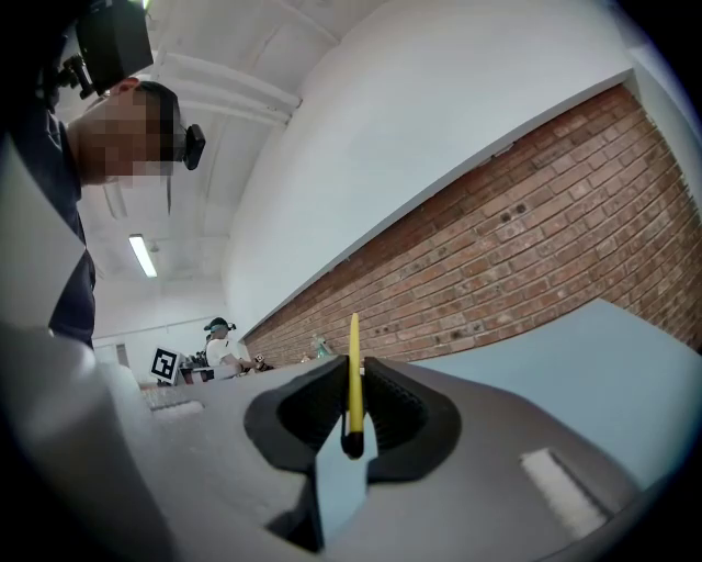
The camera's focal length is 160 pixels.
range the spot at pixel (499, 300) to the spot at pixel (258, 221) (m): 1.930
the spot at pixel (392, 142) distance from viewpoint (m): 0.581
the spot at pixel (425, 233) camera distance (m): 0.689
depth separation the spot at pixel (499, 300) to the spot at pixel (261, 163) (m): 0.884
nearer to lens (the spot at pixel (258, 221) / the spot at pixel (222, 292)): spot at pixel (258, 221)
